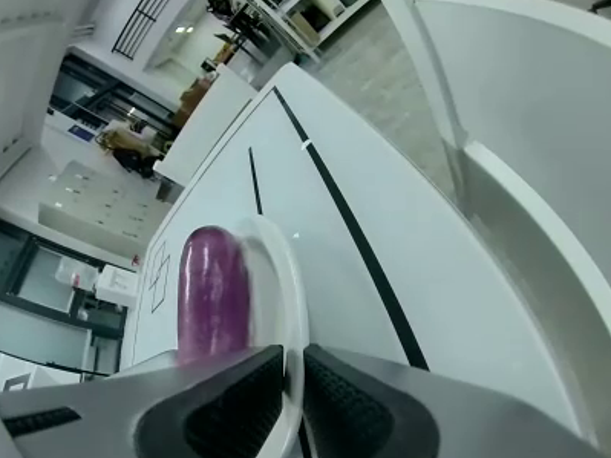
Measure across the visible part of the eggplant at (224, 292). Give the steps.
Physical span: about 4.5 cm
Endpoints: (178, 292), (250, 292)
Apparent span = 250 - 178 = 72 px
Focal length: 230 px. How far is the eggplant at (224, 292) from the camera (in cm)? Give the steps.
Depth = focal length * physical span / apparent span = 230 * 4.5 / 72 = 14.4 cm
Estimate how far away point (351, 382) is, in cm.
7.0
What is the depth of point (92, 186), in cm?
235.6
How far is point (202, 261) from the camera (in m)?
0.139
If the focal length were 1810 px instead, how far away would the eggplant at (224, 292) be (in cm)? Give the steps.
Depth = focal length * physical span / apparent span = 1810 * 4.5 / 72 = 113.1 cm
